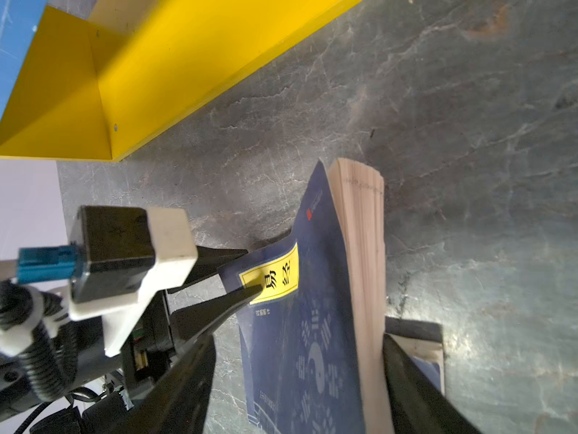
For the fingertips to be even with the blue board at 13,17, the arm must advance 9 cm.
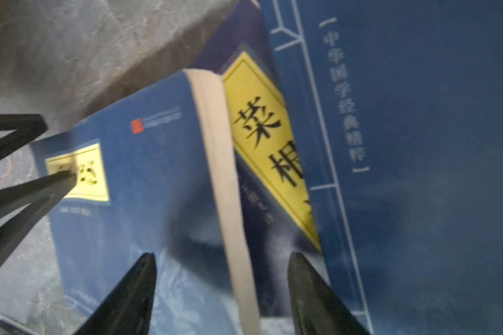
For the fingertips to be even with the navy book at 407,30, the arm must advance 1 cm.
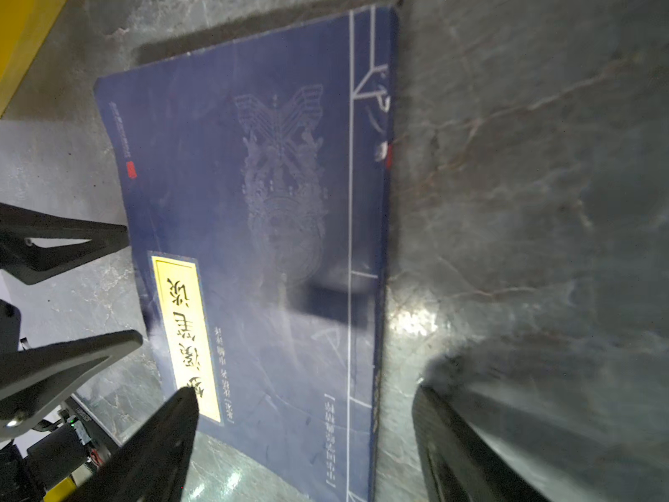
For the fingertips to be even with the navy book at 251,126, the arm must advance 4 cm.
